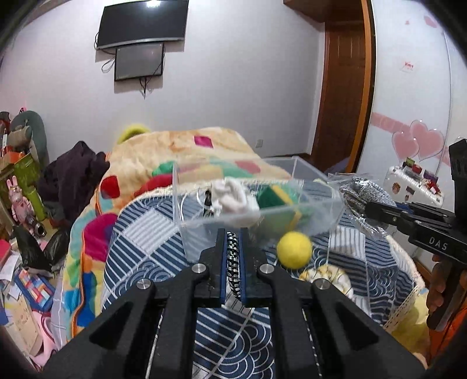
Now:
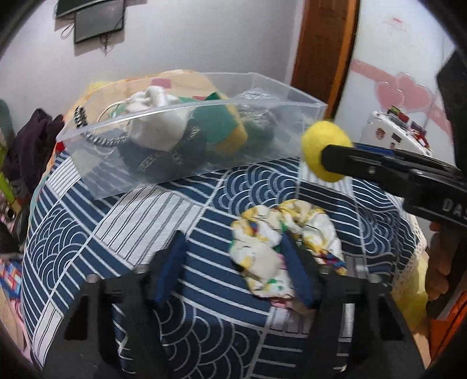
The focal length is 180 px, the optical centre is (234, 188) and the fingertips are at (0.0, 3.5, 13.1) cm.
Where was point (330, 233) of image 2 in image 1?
[348, 285]
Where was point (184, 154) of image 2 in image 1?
[256, 234]
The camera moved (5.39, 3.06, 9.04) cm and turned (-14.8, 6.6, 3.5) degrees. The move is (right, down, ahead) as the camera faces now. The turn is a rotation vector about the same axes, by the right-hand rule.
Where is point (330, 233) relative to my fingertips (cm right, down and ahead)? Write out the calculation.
In image 1: (348, 285)
Lens distortion: too large to triangulate
Depth ~ 11.3 cm
Right of the camera ~ 6.9 cm
Down from the camera ~ 3.3 cm
Offset = (right, down, depth) - fingertips = (6.9, 3.3, 11.3) - (0.0, 3.5, 13.1) = (6.9, -0.2, -1.8) cm
Between the fingers? no
